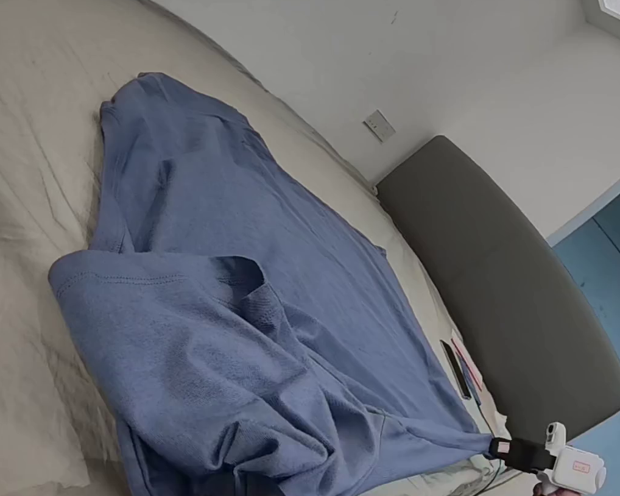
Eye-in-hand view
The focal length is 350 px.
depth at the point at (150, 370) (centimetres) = 11.6
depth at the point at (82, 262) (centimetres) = 13.6
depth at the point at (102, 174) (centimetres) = 22.5
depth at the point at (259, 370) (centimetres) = 14.6
